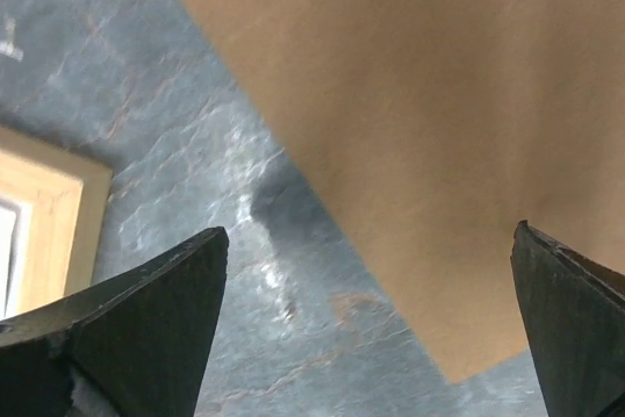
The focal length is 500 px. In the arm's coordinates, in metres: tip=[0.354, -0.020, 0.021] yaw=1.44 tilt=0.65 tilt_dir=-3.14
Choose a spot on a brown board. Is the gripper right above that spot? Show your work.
Brown board: pixel (573, 65)
Where the gripper would land: (372, 223)
Offset right in the picture ≈ 0.057 m
Offset up in the picture ≈ 0.049 m
Picture right, in the arm's axes = (cos(yaw), sin(yaw)) = (cos(1.44), sin(1.44)) = (0.130, 0.991)
Picture up, in the arm's axes = (-sin(yaw), cos(yaw)) = (-0.991, 0.130)
Move = offset right × picture right + offset up × picture up = 0.057 × (0.130, 0.991) + 0.049 × (-0.991, 0.130) = (-0.041, 0.063) m
Goal = tip + move = (0.354, -0.020) + (-0.041, 0.063) = (0.313, 0.043) m
Length of the move = √((-0.041)² + 0.063²) = 0.075 m
Lined up (within 0.02 m)? 0.075 ≥ 0.02, so no
